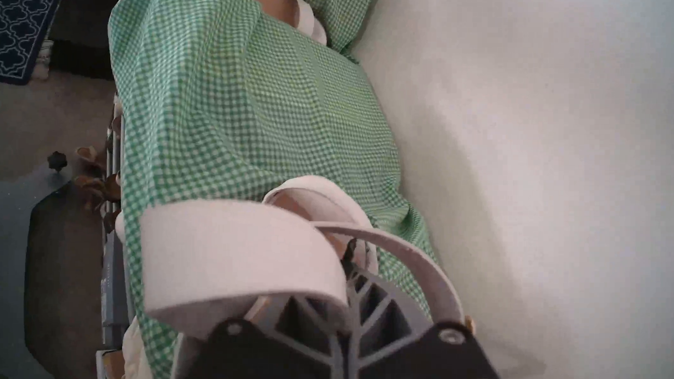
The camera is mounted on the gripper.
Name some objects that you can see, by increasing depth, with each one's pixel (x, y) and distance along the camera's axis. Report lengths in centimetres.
1. brown shoe: [112, 192], 66.0 cm
2. brown shoe: [82, 181], 88.3 cm
3. brown shoe: [95, 198], 91.4 cm
4. brown shoe: [89, 155], 92.8 cm

